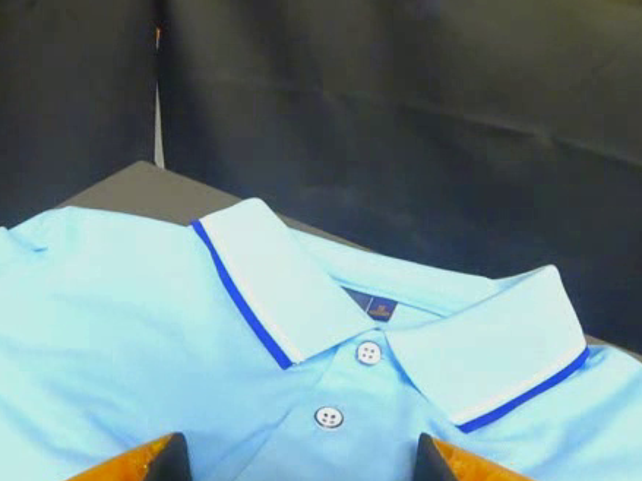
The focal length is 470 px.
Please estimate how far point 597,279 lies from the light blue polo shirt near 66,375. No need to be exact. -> 736 millimetres.
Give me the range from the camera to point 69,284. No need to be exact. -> 176 millimetres.
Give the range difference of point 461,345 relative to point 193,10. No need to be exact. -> -448 millimetres.
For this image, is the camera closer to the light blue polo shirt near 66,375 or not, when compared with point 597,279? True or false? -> True.
